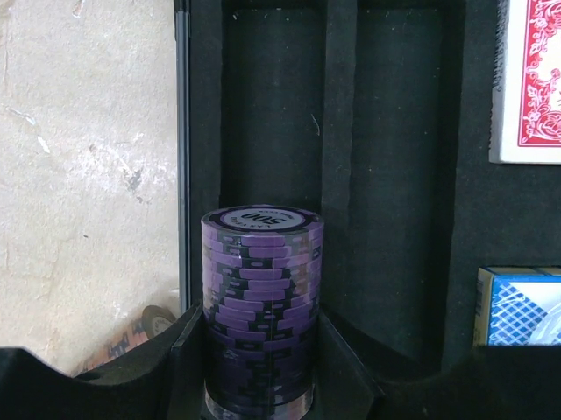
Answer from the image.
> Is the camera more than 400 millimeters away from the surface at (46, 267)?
No.
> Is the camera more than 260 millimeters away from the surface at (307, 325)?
No.
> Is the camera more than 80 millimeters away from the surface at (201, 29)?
Yes.
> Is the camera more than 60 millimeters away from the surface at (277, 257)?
Yes.
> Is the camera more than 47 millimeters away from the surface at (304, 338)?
Yes.
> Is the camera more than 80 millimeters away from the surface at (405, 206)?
Yes.
